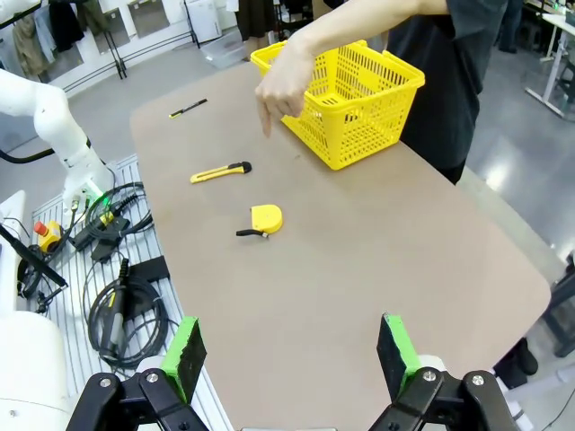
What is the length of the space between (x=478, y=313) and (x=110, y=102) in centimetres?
384.1

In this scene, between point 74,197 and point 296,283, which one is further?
point 74,197

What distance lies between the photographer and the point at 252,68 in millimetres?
1075

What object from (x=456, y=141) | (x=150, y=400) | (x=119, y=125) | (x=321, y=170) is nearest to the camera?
(x=150, y=400)

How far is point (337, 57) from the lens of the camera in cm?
79.2

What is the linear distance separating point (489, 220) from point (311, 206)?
1.208 ft

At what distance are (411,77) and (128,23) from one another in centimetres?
418.9

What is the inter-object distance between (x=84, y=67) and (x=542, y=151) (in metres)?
5.088

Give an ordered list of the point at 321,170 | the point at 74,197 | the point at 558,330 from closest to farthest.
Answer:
the point at 321,170 → the point at 74,197 → the point at 558,330

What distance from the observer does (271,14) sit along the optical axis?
6.791 ft

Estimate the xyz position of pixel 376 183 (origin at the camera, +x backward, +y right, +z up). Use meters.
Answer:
(-0.661, 0.186, 0.084)

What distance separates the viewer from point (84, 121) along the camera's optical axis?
2.948 metres

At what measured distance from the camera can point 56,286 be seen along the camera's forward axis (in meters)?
0.766

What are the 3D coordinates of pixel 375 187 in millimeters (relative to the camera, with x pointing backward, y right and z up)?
(-657, 181, 76)

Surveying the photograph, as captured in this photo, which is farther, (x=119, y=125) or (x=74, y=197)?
(x=119, y=125)

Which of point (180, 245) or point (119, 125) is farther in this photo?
point (119, 125)

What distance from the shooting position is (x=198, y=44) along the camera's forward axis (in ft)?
11.741

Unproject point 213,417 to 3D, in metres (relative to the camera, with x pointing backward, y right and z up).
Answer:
(-0.540, -0.144, -0.376)

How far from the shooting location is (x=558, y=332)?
113.5cm

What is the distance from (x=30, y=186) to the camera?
2.446 meters

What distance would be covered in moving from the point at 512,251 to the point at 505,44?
3.986 metres

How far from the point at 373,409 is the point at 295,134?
2.094 feet

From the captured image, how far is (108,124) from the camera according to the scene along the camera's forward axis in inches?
110.15
